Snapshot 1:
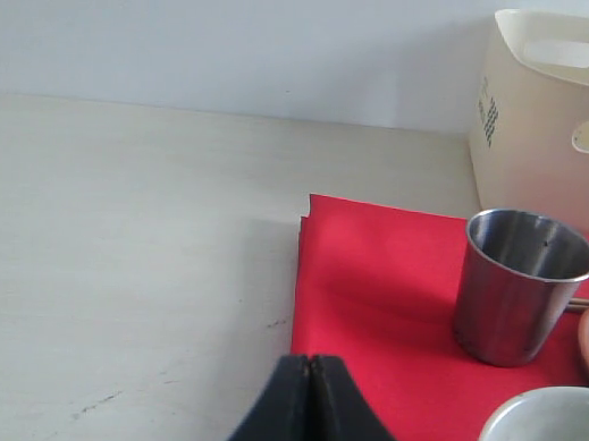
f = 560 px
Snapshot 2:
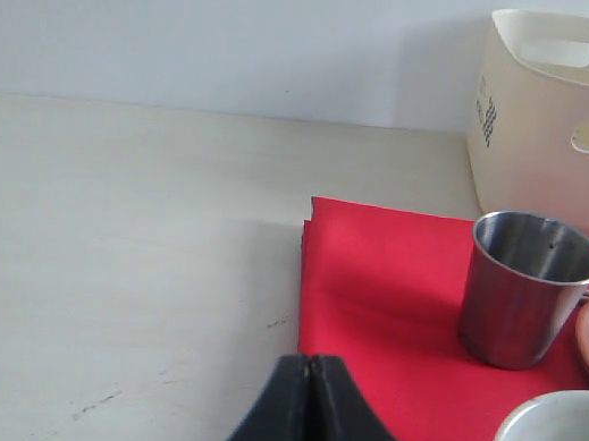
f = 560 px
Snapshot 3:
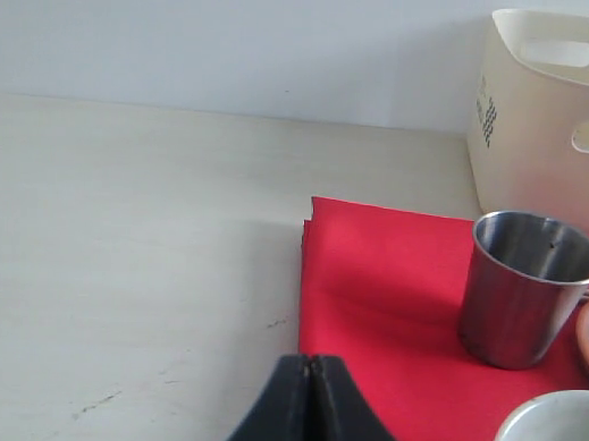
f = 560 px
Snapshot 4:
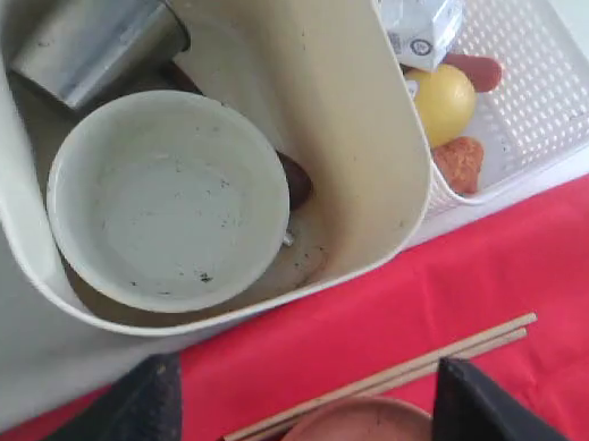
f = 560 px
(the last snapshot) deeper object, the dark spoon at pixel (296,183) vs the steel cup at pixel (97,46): dark spoon
